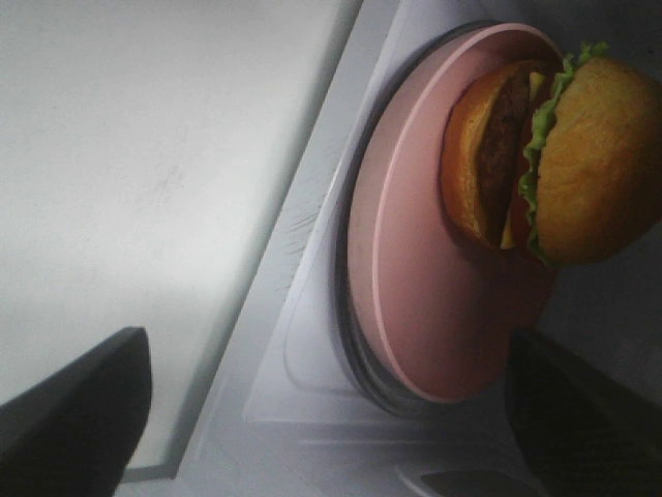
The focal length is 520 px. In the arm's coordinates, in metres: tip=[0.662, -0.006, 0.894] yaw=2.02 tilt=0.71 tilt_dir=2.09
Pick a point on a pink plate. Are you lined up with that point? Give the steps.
Pink plate: pixel (440, 300)
Spot straight below the gripper: (107, 218)
Error right in the picture ≈ 0.160 m
Error up in the picture ≈ -0.067 m
Picture right, in the arm's axes = (cos(yaw), sin(yaw)) = (cos(2.02), sin(2.02)) = (-0.434, 0.901)
Picture up, in the arm's axes = (-sin(yaw), cos(yaw)) = (-0.901, -0.434)
Move = error right * picture right + error up * picture up = 0.160 * (-0.434, 0.901) + (-0.067) * (-0.901, -0.434) = (-0.009, 0.173) m
Goal = tip + move = (0.662, -0.006) + (-0.009, 0.173) = (0.653, 0.167) m
Length of the move = sqrt((-0.009)^2 + 0.173^2) = 0.173 m
Lined up (within 0.02 m)? 0.173 >= 0.02, so no
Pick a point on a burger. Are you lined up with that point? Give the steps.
Burger: pixel (552, 149)
Spot straight below the gripper: (107, 218)
Error right in the picture ≈ 0.152 m
Error up in the picture ≈ 0.030 m
Picture right, in the arm's axes = (cos(yaw), sin(yaw)) = (cos(2.02), sin(2.02)) = (-0.434, 0.901)
Picture up, in the arm's axes = (-sin(yaw), cos(yaw)) = (-0.901, -0.434)
Move = error right * picture right + error up * picture up = 0.152 * (-0.434, 0.901) + 0.030 * (-0.901, -0.434) = (-0.093, 0.124) m
Goal = tip + move = (0.662, -0.006) + (-0.093, 0.124) = (0.569, 0.118) m
Length of the move = sqrt((-0.093)^2 + 0.124^2) = 0.155 m
Lined up (within 0.02 m)? 0.155 >= 0.02, so no
